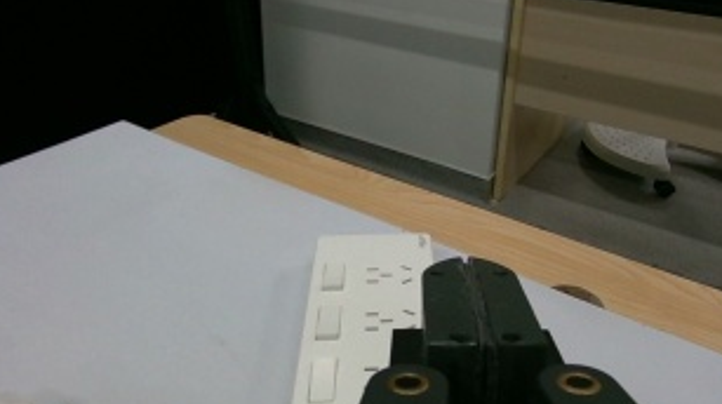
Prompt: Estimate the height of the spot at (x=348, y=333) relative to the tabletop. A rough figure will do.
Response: Relative to the tabletop, the height of the spot at (x=348, y=333) is 26 millimetres.

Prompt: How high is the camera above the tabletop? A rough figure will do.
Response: The camera is 246 millimetres above the tabletop.

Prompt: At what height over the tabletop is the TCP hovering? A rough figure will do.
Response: To bring its tips level with the tabletop, the hand must descend 170 millimetres.

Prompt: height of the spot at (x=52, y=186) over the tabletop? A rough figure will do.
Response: The spot at (x=52, y=186) is 0 millimetres above the tabletop.

